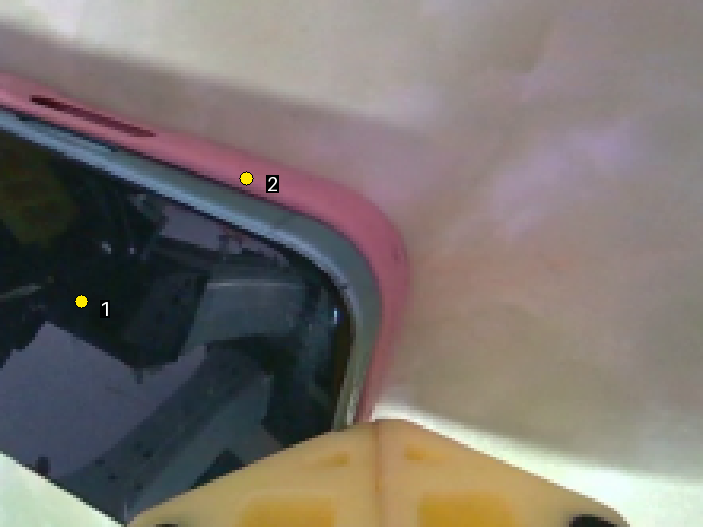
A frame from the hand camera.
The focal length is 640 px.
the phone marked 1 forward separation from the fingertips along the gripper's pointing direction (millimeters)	17
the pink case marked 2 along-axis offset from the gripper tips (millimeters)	13
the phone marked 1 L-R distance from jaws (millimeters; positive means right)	-47
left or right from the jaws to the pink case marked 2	left
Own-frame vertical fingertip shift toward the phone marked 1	up
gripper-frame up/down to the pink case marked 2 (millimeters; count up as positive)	+38
